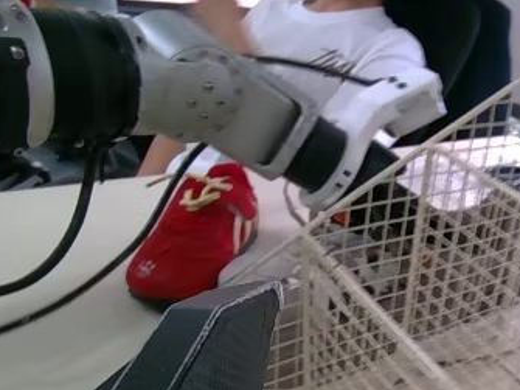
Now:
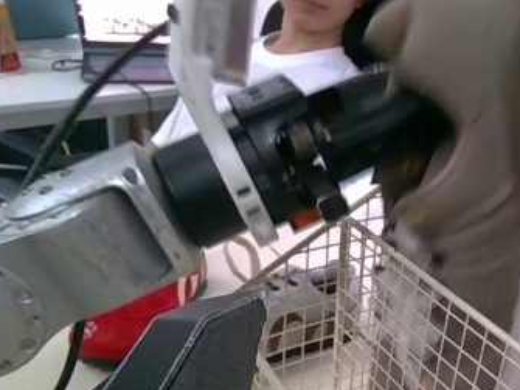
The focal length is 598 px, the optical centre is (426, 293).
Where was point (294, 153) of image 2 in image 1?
moved
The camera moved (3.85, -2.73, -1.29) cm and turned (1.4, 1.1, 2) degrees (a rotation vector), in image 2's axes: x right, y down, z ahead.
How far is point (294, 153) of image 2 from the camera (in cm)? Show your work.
Match in image 1: it moved, so can't triangulate
Depth by eye ≈ 24.0 cm
